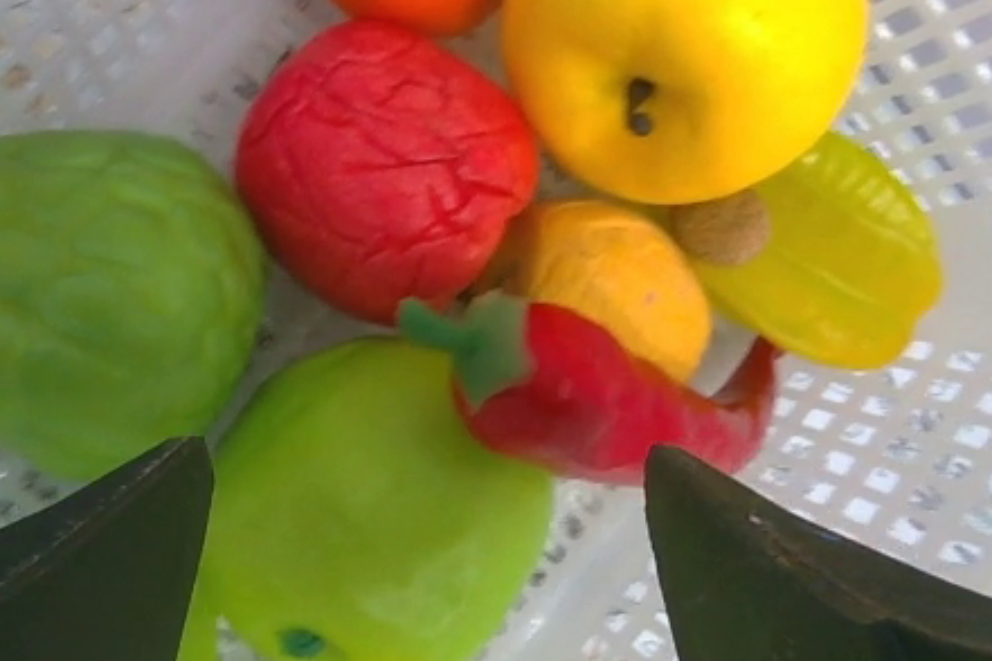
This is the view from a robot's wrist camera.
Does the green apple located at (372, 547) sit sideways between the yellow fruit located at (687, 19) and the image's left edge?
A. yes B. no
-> A
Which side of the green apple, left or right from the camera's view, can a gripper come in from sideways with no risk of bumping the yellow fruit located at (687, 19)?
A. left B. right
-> A
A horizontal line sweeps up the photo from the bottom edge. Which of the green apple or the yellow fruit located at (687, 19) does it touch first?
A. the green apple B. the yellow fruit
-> A
